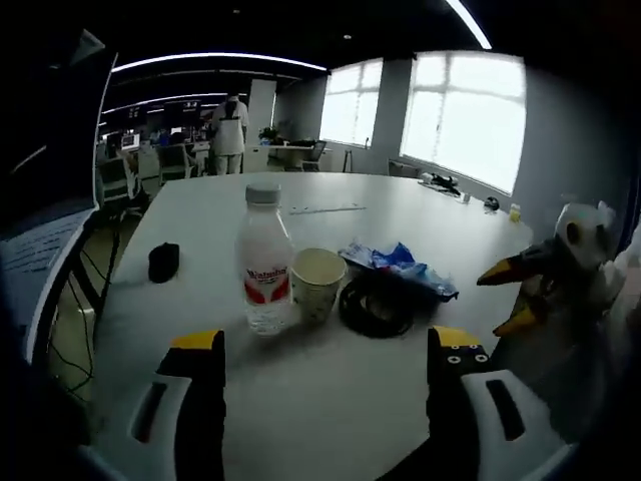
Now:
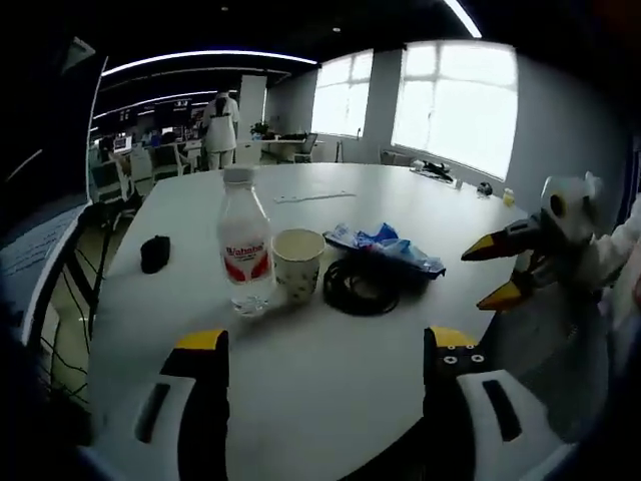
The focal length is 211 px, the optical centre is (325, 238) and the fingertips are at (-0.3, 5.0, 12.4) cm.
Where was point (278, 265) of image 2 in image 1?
[297, 286]
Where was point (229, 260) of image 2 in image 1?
[250, 282]
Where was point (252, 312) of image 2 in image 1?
[267, 331]
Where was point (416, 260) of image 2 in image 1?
[431, 283]
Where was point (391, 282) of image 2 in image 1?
[406, 303]
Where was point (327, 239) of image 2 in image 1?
[343, 259]
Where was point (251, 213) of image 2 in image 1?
[274, 235]
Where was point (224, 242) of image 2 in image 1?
[245, 263]
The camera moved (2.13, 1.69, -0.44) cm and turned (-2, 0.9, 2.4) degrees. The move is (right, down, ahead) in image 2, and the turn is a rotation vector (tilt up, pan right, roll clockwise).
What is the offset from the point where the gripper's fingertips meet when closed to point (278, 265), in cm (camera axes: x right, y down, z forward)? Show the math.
Match in image 1: (297, 286)
Lens distortion: small
With the camera's turn undone = (297, 286) rotated by (2, -0.9, -2.4) degrees = (296, 280)
Shift in x = 296 − 278 = 18 px
Pixels from centre = 296 − 325 = -29 px
Depth = (focal length × move right − pixels from centre × move ahead) / shift = (211 × 2.13 − (-29) × (-0.44)) / 18 = (449.43 − 12.76) / 18 = 436.67 / 18 = 24.3 cm
Right of the camera = (x − centre x) × depth / focal length = (278 − 325) × 24.3 / 211 = -5.4 cm
Down from the camera = (y − centre y) × depth / focal length = (265 − 238) × 24.3 / 211 = 3.1 cm
From the fingertips = (right, down, depth) − fingertips = (-5.4, 3.1, 24.3) − (-0.3, 5.0, 12.4) = (-5.1, -1.9, 11.9) cm
Between the fingers? no
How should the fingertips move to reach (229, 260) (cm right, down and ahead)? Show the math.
Match in image 1: (250, 282)
Lens distortion: too large to triangulate
Estimated depth ≈ 19.1 cm
Right of the camera ≈ -9.4 cm
Down from the camera ≈ 2.1 cm
From the fingertips = (right, down, depth) − fingertips = (-9.4, 2.1, 19.1) − (-0.3, 5.0, 12.4) = (-9.1, -2.9, 6.7) cm
Between the fingers? no
